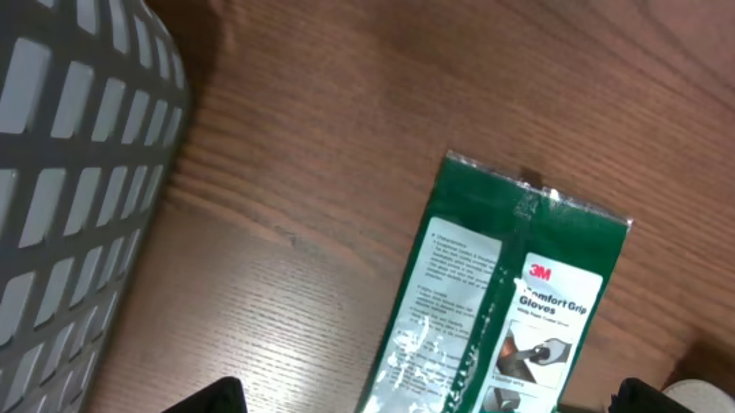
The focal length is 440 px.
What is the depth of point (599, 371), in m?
0.33
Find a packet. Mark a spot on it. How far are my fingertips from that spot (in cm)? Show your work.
Where the fingertips would meet: pixel (424, 402), depth ≈ 9.5 cm
Packet: pixel (516, 247), depth ≈ 29.9 cm
Forward = object depth − fingertip depth = 29.9 − 9.5 = 20.4 cm
Right of the fingertips ≈ 6.0 cm
Down from the fingertips ≈ -3.3 cm
Total distance = √(forward² + right² + down²) = √(20.4² + 6.0² + (-3.3)²) = 21.5 cm
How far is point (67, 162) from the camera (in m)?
0.14
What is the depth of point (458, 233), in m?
0.29
